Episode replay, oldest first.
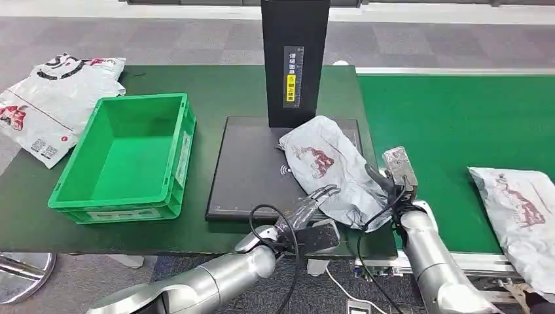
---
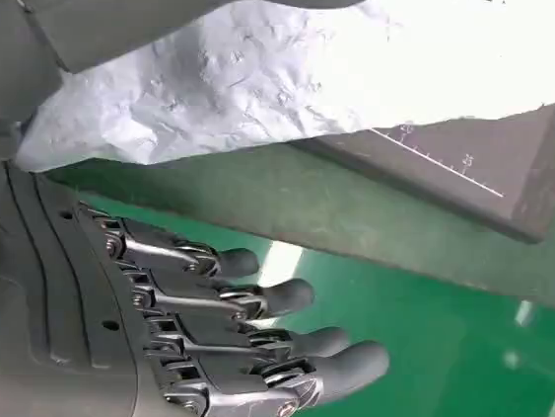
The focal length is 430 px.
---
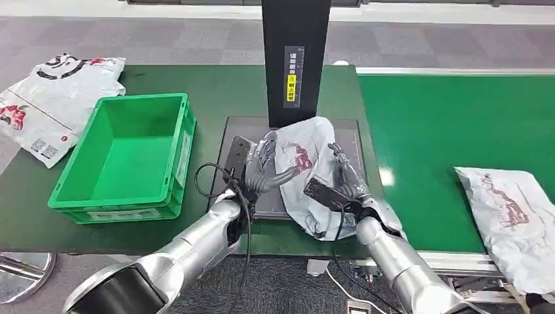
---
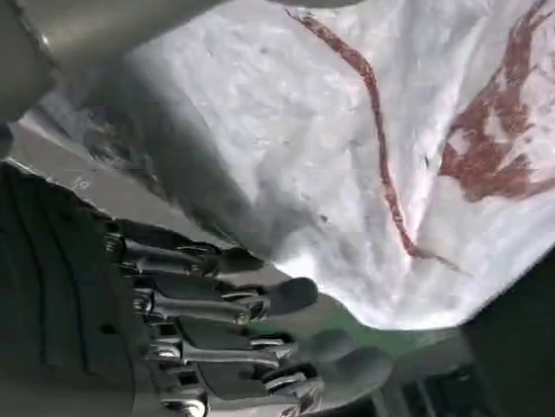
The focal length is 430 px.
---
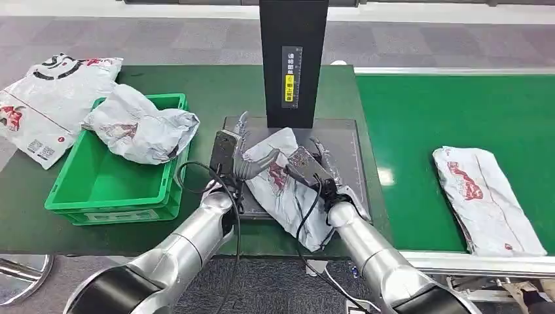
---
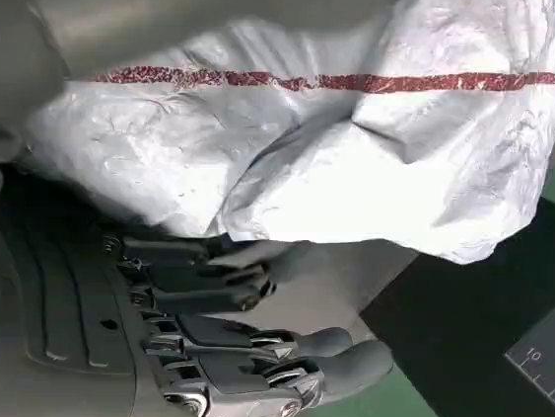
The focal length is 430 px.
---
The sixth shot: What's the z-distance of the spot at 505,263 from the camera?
251mm
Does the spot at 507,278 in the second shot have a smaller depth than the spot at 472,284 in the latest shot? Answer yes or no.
no
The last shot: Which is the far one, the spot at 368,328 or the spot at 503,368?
the spot at 368,328
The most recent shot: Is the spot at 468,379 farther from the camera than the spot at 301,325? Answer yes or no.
no
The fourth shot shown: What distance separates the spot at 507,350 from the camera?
249mm
